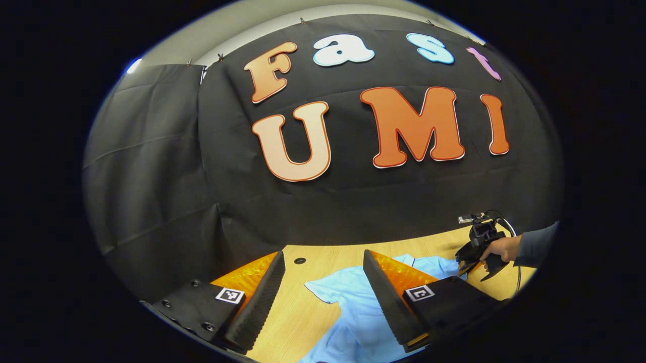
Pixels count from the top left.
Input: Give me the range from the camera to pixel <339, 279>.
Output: approximately 0.473 metres
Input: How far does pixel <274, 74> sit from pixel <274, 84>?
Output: approximately 0.061 metres
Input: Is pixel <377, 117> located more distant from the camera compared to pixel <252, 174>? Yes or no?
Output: no
